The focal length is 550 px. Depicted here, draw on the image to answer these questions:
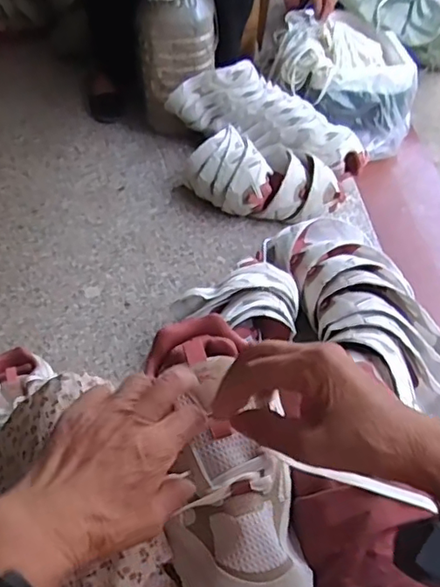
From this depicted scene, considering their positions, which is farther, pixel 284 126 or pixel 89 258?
pixel 284 126

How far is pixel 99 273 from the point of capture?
1.183 m

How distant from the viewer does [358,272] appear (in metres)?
1.017

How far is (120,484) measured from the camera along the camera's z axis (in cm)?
31.1

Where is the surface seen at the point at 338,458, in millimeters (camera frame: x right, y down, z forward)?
(67, 94, 312)

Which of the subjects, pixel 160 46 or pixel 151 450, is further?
pixel 160 46

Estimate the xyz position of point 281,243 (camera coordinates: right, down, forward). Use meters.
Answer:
(0.119, -0.095, 1.097)

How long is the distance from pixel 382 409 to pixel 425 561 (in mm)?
84

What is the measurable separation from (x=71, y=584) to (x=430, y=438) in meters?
0.255

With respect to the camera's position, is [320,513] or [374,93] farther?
[374,93]

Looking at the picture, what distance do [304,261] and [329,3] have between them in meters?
0.870

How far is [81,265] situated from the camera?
1.198 meters

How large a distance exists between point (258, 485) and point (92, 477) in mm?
143

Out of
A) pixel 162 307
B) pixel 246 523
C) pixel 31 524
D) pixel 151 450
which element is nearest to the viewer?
pixel 31 524

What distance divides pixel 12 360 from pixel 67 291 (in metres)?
0.279

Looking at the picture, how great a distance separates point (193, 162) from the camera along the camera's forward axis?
1298 mm

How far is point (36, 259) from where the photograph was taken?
1.204 metres

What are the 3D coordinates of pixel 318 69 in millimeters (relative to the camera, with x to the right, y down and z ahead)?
(252, -576, 1512)

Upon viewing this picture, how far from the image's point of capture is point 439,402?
955mm

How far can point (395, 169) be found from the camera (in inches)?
59.70

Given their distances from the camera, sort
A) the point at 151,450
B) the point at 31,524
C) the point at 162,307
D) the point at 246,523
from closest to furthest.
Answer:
1. the point at 31,524
2. the point at 151,450
3. the point at 246,523
4. the point at 162,307

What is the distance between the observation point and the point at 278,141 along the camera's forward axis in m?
1.389

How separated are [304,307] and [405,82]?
0.818 metres
